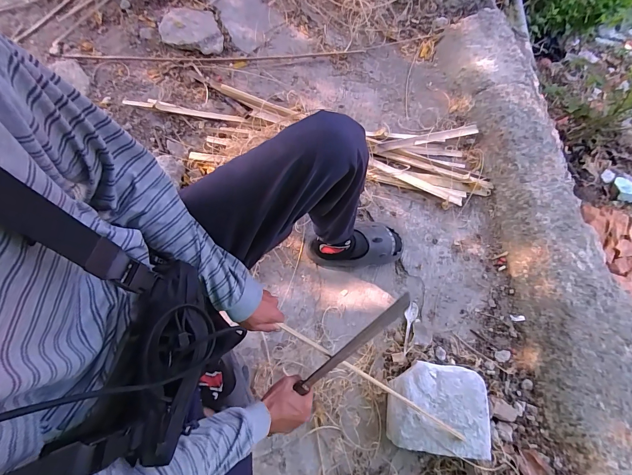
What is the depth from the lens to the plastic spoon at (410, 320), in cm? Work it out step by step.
Edges: (417, 306), (402, 355)
Actual size across the line of sight ≈ 14.5 cm
Size in pixels = √((417 - 402)² + (355 - 306)²) = 51 px
Focal length ≈ 320 px
Depth = focal length × actual size / size in pixels = 320 × 14.5 / 51 = 91.0 cm
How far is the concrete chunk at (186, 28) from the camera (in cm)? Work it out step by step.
Edges: (158, 27), (223, 37)
Actual size across the line of sight ≈ 23.7 cm
Size in pixels = √((223 - 158)² + (37 - 27)²) = 66 px
Depth = focal length × actual size / size in pixels = 320 × 23.7 / 66 = 114.9 cm
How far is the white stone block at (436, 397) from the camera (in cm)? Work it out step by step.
Edges: (386, 411), (489, 411)
Actual size across the line of sight ≈ 25.7 cm
Size in pixels = 489 - 386 = 103 px
Depth = focal length × actual size / size in pixels = 320 × 25.7 / 103 = 79.8 cm
